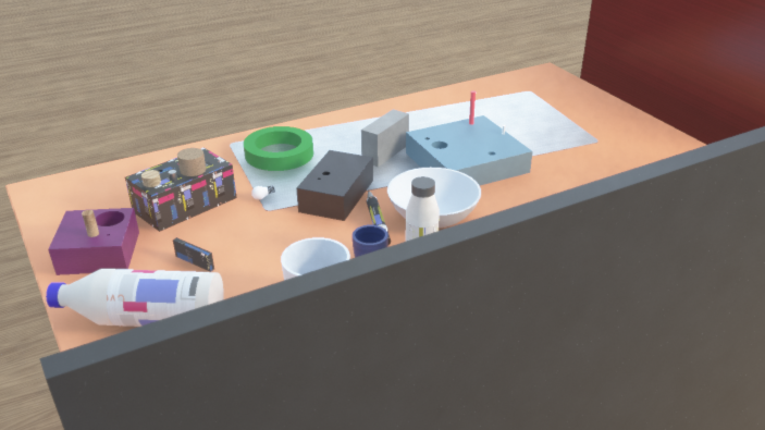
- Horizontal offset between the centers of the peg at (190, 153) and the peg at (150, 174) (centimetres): 6.2
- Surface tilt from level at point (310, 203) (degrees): 90
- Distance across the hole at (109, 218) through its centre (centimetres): 3.9
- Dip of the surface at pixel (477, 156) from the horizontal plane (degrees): 0
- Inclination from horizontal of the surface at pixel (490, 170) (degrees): 90
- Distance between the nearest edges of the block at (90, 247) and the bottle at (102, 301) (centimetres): 6.2
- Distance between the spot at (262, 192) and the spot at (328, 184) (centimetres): 10.6
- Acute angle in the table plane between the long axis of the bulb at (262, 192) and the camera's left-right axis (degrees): 31
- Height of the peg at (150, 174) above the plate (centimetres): 1.3
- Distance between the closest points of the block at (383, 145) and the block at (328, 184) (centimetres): 4.3
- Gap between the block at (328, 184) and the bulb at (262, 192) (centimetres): 5.1
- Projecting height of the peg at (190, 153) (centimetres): 2.7
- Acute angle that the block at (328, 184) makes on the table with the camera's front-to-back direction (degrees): 19
